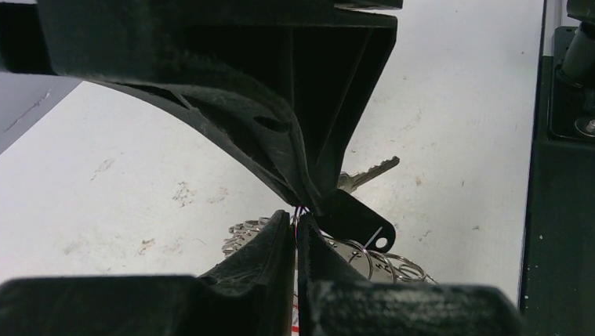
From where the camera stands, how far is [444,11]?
0.523 meters

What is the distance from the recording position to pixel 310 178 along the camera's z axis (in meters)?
0.119

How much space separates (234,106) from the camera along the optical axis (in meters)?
0.071

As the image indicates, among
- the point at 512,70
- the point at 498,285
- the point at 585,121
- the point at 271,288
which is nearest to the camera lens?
the point at 271,288

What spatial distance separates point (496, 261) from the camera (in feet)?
0.919

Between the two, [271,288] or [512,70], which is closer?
[271,288]

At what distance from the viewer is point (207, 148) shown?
441 mm

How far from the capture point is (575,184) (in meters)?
0.305

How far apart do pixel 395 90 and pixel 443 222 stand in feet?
0.642

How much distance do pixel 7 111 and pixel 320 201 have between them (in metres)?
0.673

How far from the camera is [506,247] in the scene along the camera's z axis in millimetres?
285

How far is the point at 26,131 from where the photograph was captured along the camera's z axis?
0.562 metres

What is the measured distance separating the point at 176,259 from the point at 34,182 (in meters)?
0.280

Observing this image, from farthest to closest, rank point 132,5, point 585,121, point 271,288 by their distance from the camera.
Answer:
point 585,121, point 271,288, point 132,5

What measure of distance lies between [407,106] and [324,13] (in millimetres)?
368

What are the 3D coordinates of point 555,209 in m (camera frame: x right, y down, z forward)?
(0.233, 0.037, 0.296)

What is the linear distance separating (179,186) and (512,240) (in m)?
0.356

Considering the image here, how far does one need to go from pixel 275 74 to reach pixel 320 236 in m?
0.058

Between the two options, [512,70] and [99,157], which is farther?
[99,157]

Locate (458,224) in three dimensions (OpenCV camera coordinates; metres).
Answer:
(0.150, 0.052, 0.307)

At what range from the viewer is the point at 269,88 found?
0.225 ft

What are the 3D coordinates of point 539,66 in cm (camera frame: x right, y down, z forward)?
(30.1, -12.7, 41.2)

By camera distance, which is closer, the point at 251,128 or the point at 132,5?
the point at 132,5
